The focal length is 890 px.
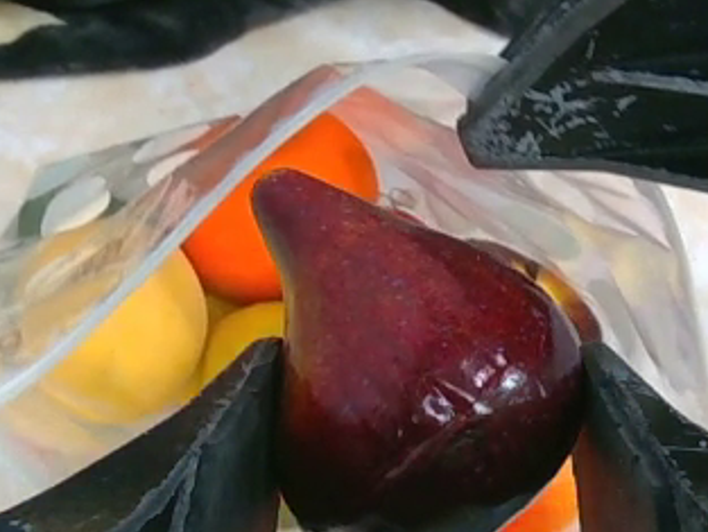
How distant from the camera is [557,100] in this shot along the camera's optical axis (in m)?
0.158

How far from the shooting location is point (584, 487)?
4.98 inches

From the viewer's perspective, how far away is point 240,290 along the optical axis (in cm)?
31.7

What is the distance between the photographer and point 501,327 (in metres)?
0.120

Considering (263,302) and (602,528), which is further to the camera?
(263,302)

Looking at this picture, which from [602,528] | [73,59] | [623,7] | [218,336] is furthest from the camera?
[73,59]

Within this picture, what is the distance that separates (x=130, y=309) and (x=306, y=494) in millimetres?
169

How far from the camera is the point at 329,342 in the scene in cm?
12.4

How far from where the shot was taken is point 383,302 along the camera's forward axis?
0.400 feet

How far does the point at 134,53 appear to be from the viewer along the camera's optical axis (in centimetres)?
44.8

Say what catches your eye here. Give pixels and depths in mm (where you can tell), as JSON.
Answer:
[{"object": "clear spotted zip-top bag", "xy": [100, 299]}, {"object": "dark purple toy fruit", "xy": [417, 379], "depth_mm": 116}]

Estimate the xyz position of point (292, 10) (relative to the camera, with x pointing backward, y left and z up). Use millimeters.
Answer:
(-480, 32, 138)

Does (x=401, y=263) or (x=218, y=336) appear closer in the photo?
(x=401, y=263)

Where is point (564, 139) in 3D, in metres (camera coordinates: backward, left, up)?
(-0.165, -0.040, 0.024)

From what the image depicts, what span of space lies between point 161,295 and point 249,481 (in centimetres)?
17.8

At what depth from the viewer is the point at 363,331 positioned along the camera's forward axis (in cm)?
12.1

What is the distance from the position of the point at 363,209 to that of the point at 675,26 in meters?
0.058
